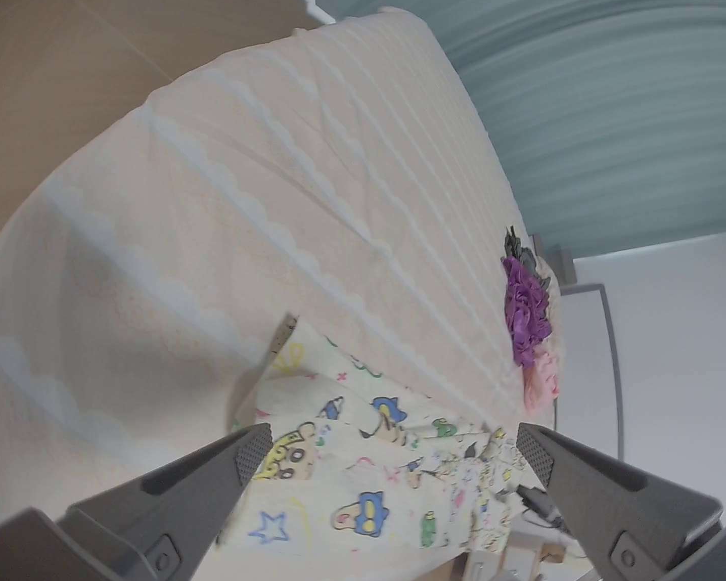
> Compute the depth of the surface at (205, 90) in camera coordinates.
[A] 0.157 metres [B] 0.098 metres
[A] 0.157 metres
> If I'm looking through this camera, how far away is the surface at (579, 269)?
[A] 3.423 metres [B] 1.721 metres
[B] 1.721 metres
> Determine the distance from the surface at (344, 497) to the surface at (566, 209).
[A] 3.505 metres [B] 2.039 metres
[B] 2.039 metres
> Camera distance of the surface at (492, 510)?
[A] 0.128 metres [B] 0.330 metres [C] 0.206 metres
[B] 0.330 metres
> Estimate how far the surface at (205, 90) lies from the surface at (484, 523) in the physical scene.
[A] 1.027 metres [B] 0.409 metres [C] 0.258 metres [D] 0.648 metres
[D] 0.648 metres
> Report the point-to-point distance between the surface at (444, 102) and the surface at (579, 269).
[A] 3.162 metres [B] 1.941 metres [C] 1.192 metres [D] 0.732 metres
[B] 1.941 metres
> Which is farther away in this picture, the surface at (566, 209) or the surface at (444, 102)?
[A] the surface at (444, 102) [B] the surface at (566, 209)
[B] the surface at (566, 209)
> Which would the camera see as farther away: the surface at (344, 497) or the surface at (484, 523)?
[A] the surface at (484, 523) [B] the surface at (344, 497)
[A] the surface at (484, 523)
